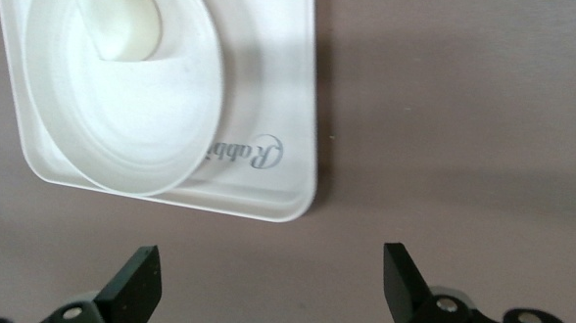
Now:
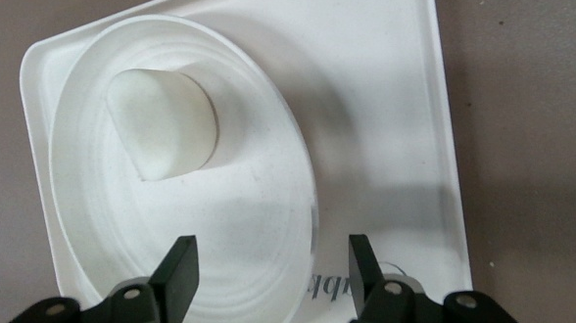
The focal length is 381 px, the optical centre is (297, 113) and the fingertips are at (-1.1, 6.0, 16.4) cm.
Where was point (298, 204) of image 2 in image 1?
[214, 91]
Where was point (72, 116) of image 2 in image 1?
[45, 9]
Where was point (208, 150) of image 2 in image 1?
[152, 45]
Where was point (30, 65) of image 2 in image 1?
out of view
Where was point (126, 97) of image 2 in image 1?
out of view
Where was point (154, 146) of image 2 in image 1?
[111, 34]
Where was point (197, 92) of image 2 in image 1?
[148, 0]
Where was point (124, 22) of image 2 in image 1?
out of view
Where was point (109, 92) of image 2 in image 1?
out of view
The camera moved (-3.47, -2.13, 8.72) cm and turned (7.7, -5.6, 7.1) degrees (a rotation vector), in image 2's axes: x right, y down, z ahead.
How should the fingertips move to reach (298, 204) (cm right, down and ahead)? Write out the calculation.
Same point in image 1: (214, 91)
Lens distortion: small
Corrected for the turn = (214, 91) rotated by (-7.7, 5.6, -7.1) degrees = (253, 150)
Shift in y = 150 - 204 = -54 px
Pixels from centre = 150 - 113 = 37 px
Depth = (focal length * move down - pixels from centre * move ahead) / shift = (381 * (-2.13) - 37 * 8.72) / (-54) = (-811.53 - 322.64) / (-54) = -1134.17 / (-54) = 21.0 cm
Right of the camera = (x - centre x) * depth / focal length = (298 - 297) * 21.0 / 381 = 0.1 cm
Down from the camera = (y - centre y) * depth / focal length = (204 - 113) * 21.0 / 381 = 5.0 cm
From the fingertips = (right, down, depth) - fingertips = (0.1, 5.0, 21.0) - (-1.1, 6.0, 16.4) = (1.2, -1.0, 4.6) cm
Between the fingers? no
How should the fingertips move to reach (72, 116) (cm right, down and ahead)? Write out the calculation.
Same point in image 1: (45, 9)
Lens distortion: small, but the parallax is too slight for a reliable depth
Estimated depth: about 25.7 cm
Right of the camera: about -15.3 cm
Down from the camera: about 0.3 cm
From the fingertips = (right, down, depth) - fingertips = (-15.3, 0.3, 25.7) - (-1.1, 6.0, 16.4) = (-14.2, -5.7, 9.3) cm
Between the fingers? no
